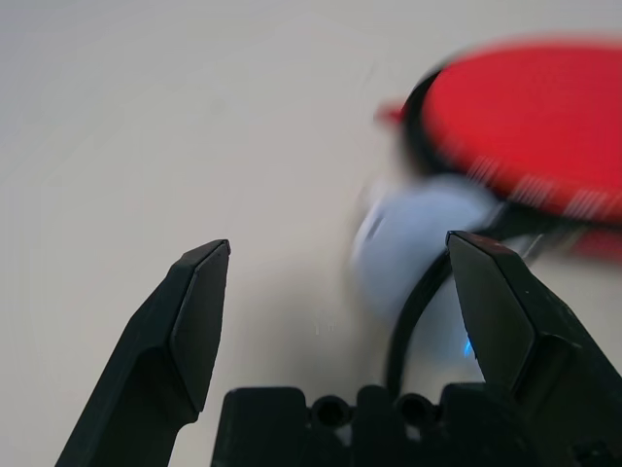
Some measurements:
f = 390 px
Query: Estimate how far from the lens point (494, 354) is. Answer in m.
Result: 0.091 metres
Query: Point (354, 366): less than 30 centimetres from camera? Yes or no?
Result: yes
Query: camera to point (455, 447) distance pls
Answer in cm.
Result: 5.5 centimetres
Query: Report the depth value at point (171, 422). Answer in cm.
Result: 8.4 centimetres
